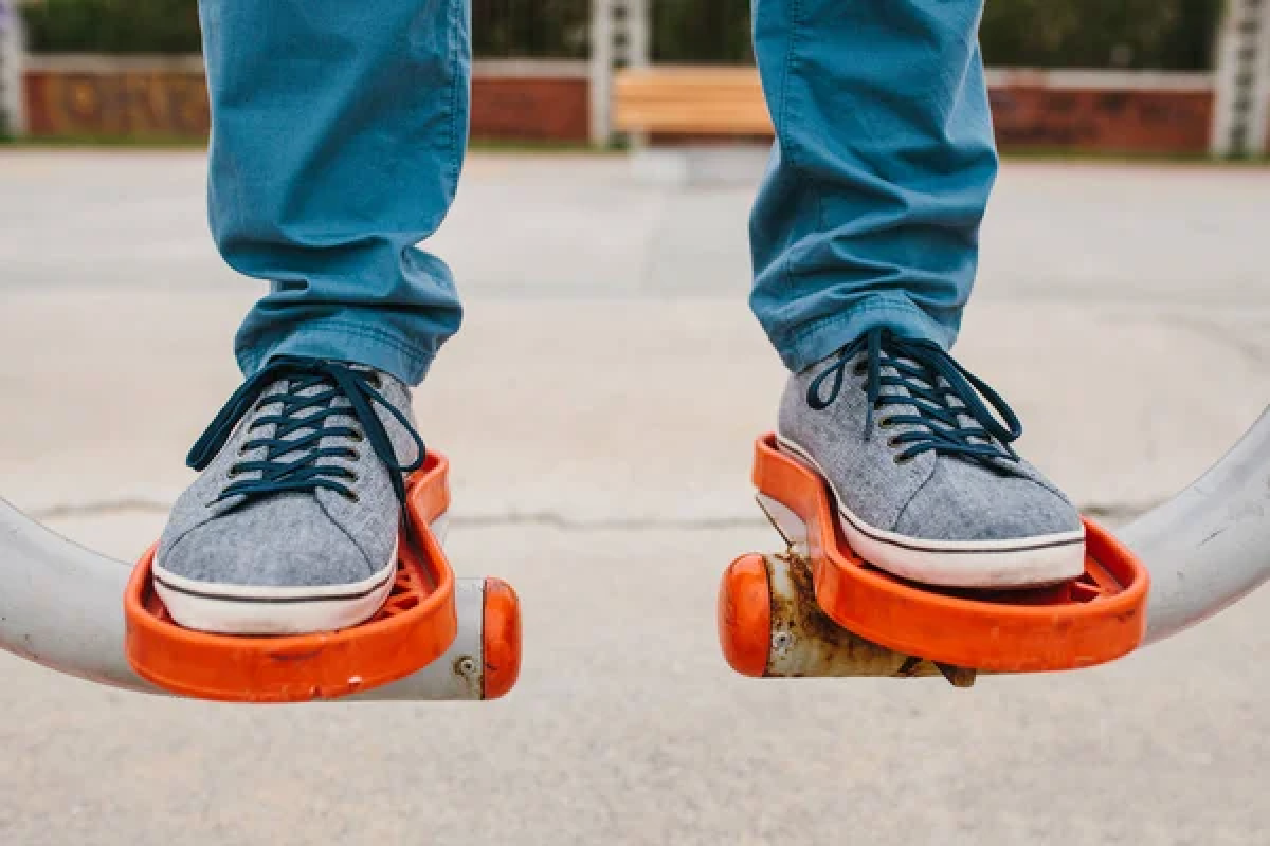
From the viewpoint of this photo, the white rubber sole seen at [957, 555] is 890 mm away.
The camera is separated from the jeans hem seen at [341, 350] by 980 mm.
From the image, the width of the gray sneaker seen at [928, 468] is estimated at 103 mm.
